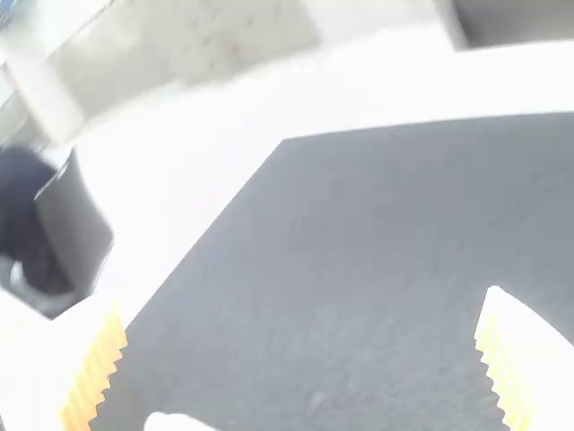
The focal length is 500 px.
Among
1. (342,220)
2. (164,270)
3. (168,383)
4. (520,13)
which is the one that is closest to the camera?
(168,383)

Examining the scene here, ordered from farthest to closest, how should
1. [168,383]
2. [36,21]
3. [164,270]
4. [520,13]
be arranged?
[36,21] > [520,13] > [164,270] > [168,383]

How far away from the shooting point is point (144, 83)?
4.641 metres

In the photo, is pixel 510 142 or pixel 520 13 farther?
pixel 520 13

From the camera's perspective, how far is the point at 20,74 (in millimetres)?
4058

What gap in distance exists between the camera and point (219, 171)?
105.7cm

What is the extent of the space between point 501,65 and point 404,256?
0.491 meters

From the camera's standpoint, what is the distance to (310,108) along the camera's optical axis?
1073mm

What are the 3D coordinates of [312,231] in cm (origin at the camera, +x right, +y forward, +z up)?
(2.6, 69.6, -0.9)

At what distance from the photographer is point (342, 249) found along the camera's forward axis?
24.91 inches

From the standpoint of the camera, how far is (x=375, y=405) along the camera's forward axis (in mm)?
428

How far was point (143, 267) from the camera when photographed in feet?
2.955

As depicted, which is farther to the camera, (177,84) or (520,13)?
(177,84)

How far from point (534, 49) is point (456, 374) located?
69.4 centimetres

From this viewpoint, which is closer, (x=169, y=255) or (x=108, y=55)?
(x=169, y=255)

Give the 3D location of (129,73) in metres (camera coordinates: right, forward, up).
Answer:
(-1.664, 4.577, 1.537)

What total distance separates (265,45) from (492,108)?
13.067 feet

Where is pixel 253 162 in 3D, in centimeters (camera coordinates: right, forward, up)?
(-8.1, 99.5, 12.4)

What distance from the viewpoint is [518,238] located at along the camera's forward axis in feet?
1.608

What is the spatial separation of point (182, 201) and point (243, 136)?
0.227 m

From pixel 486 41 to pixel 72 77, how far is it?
455.7 centimetres

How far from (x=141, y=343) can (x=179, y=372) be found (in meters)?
0.122

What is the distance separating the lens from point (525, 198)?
526 millimetres
